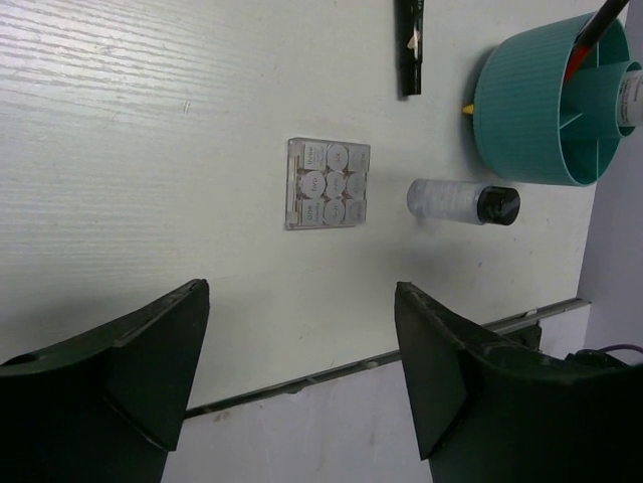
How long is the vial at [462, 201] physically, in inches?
3.8 inches
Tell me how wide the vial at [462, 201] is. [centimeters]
3.2 centimeters
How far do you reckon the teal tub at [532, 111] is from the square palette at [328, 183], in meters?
0.189 meters
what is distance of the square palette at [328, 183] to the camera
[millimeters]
297 millimeters
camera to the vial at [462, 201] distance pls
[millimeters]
320 millimeters
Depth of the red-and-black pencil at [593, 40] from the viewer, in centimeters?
31.0 centimeters
